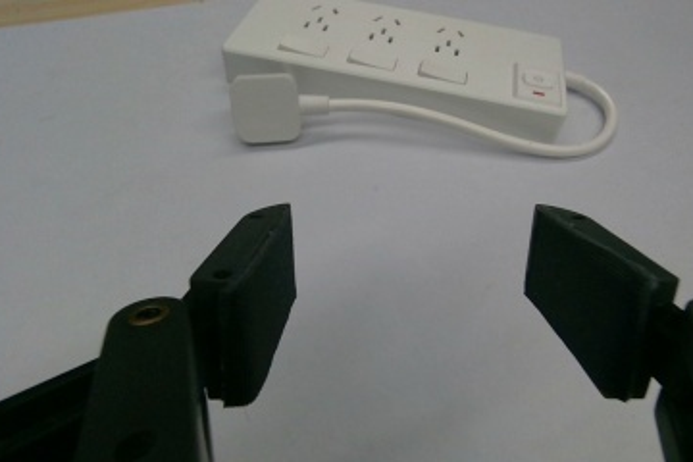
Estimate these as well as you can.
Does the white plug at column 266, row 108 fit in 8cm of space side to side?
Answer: yep
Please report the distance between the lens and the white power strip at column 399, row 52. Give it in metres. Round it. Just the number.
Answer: 0.27
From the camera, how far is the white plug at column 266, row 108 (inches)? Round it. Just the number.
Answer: 9
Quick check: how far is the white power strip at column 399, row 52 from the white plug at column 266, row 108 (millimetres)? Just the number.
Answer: 95
